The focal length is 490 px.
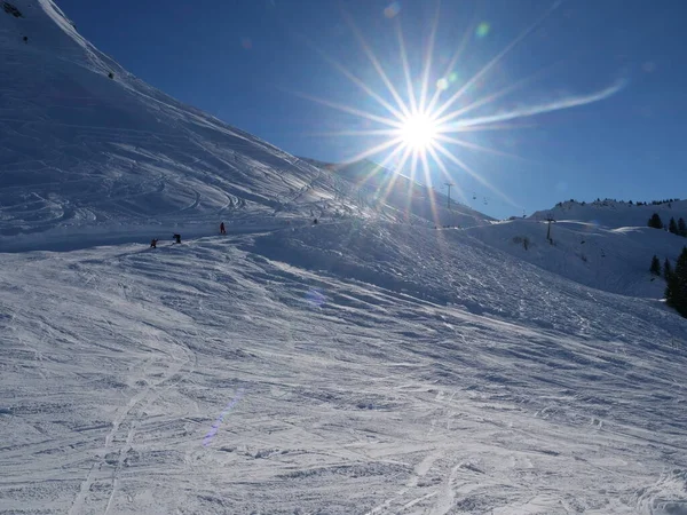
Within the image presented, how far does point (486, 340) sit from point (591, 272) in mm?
42390

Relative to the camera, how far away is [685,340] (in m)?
21.8

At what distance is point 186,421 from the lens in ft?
23.4

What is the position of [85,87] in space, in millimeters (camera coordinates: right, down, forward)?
(-27931, -18393, 53531)

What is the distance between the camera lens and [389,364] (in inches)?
456

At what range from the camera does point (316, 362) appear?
1103 cm

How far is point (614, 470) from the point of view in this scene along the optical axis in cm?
696

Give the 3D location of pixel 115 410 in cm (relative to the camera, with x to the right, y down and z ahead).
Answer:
(-334, 224, 724)

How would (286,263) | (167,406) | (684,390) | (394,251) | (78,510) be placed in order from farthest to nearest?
(394,251)
(286,263)
(684,390)
(167,406)
(78,510)

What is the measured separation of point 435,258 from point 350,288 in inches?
399

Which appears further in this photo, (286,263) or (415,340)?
(286,263)

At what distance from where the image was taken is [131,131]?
153 feet

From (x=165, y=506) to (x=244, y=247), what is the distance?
18464mm

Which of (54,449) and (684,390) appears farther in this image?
(684,390)

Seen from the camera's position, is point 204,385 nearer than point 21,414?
No

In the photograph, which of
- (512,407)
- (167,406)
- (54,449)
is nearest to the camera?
(54,449)

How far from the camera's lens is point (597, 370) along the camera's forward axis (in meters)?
13.3

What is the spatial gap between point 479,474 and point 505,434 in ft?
6.55

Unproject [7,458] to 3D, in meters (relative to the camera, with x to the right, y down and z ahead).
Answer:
(-3.83, 2.29, 5.63)

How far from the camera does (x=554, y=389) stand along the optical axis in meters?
11.1

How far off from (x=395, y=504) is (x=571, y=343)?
12826mm

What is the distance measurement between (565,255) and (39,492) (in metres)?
54.8

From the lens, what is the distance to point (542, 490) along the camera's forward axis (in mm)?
5992
